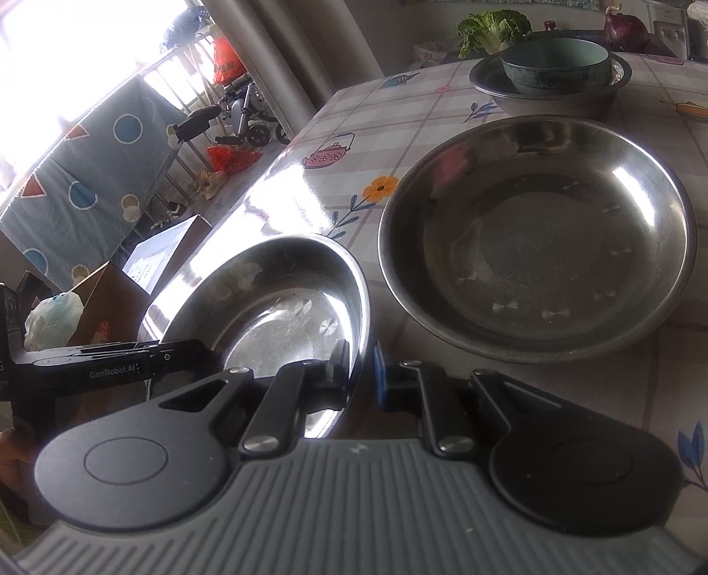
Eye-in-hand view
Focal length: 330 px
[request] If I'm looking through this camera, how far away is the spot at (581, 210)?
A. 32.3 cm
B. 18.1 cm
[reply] B.
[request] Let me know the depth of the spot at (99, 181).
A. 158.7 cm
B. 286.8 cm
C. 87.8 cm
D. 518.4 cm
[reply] A.
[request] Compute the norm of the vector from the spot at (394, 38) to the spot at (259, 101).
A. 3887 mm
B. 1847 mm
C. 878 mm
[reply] C.
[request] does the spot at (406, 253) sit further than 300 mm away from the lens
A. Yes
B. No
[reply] B.
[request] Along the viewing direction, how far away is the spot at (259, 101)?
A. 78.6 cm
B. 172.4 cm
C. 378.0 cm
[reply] B.
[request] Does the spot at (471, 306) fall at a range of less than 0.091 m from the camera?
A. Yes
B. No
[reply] B.
